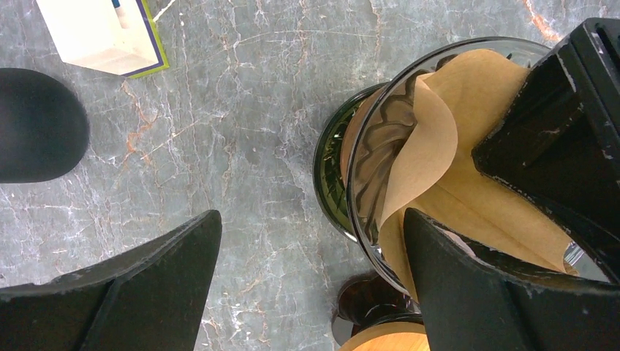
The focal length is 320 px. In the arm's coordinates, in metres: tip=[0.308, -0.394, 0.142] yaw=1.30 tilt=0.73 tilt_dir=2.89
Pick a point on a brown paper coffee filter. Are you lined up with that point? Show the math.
Brown paper coffee filter: at (472, 212)
Going straight down, the gripper lands at: (314, 177)
Error right in the image ≈ 0.075 m
Error up in the image ≈ 0.002 m
Image right, in the arm's axes = (cos(yaw), sin(yaw)) = (cos(1.30), sin(1.30)) = (0.267, 0.964)
Image up, in the arm's axes = (-sin(yaw), cos(yaw)) = (-0.964, 0.267)
Move = error right · image right + error up · image up = 0.075 · (0.267, 0.964) + 0.002 · (-0.964, 0.267) = (0.018, 0.073) m
Target = tip + move = (0.308, -0.394) + (0.018, 0.073) = (0.326, -0.321) m
Length of the move = √(0.018² + 0.073²) = 0.075 m
Lined up (within 0.02 m)? 0.075 ≥ 0.02, so no
